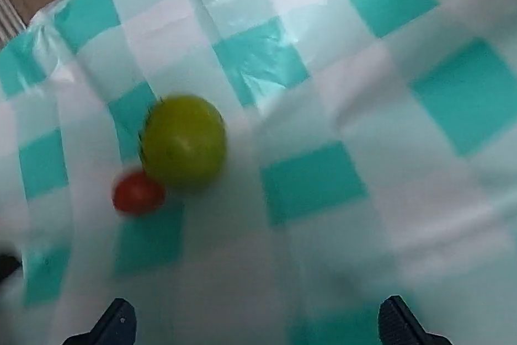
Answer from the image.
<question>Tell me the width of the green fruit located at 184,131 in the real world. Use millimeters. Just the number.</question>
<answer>55</answer>
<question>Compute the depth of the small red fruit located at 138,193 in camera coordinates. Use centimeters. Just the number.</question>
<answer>22.3</answer>
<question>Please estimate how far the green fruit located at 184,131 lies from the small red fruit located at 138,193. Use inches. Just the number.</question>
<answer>2.2</answer>
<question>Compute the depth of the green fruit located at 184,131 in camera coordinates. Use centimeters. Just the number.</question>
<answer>19.9</answer>
